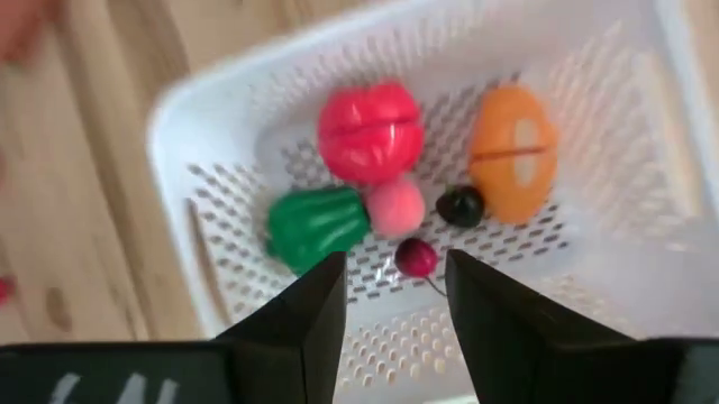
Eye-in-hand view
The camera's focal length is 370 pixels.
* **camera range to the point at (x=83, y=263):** 10.0 inches
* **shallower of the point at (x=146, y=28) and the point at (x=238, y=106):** the point at (x=238, y=106)
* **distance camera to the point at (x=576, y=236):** 8.1 inches
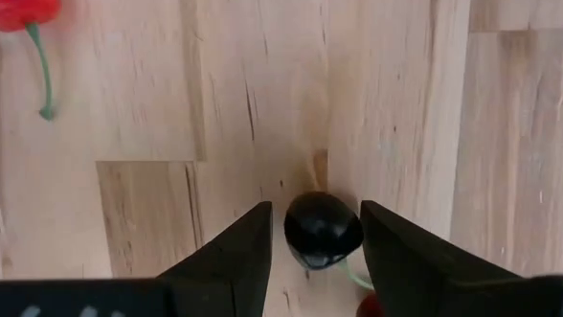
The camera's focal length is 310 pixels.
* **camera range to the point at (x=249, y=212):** 3.7 inches
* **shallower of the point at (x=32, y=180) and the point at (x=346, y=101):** the point at (x=346, y=101)
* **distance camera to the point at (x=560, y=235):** 4.1 inches
